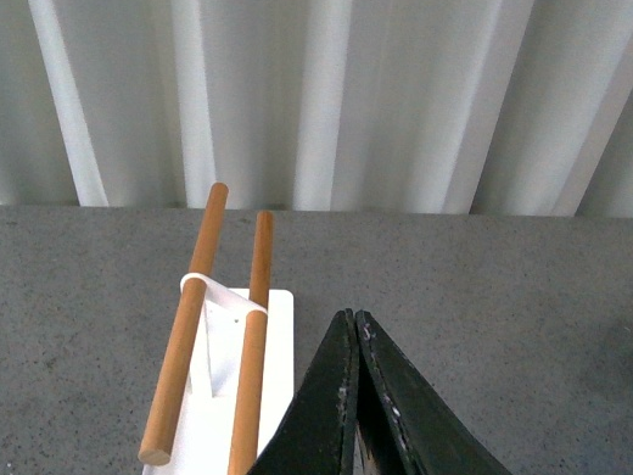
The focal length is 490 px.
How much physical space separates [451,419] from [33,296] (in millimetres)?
513

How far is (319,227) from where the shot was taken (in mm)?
621

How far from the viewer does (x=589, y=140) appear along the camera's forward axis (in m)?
0.61

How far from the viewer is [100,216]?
604 millimetres

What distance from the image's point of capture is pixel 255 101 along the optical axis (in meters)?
0.56

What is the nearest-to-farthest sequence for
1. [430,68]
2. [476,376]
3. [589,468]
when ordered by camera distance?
[589,468]
[476,376]
[430,68]

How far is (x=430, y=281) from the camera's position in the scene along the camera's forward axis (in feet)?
1.80

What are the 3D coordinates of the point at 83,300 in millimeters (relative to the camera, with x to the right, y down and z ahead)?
(-235, 63, 483)

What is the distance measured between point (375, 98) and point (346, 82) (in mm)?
57

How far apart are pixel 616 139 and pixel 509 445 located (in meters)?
0.48

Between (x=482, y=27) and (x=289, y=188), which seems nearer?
(x=482, y=27)

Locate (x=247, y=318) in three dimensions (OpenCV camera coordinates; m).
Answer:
(-0.047, 0.055, 0.331)

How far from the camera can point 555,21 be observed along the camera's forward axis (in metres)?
0.56

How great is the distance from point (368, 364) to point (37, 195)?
68.5 cm

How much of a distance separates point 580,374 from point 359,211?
329mm

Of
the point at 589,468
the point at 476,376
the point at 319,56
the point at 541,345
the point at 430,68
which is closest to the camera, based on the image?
the point at 589,468

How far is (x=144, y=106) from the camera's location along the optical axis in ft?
1.88

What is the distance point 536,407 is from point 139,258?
42.3cm

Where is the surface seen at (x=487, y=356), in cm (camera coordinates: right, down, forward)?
(16.2, 11.2, 46.6)

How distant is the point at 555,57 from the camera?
575 mm

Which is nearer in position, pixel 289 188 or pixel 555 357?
pixel 555 357

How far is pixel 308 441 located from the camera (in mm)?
65

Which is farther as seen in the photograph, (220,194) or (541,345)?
(541,345)
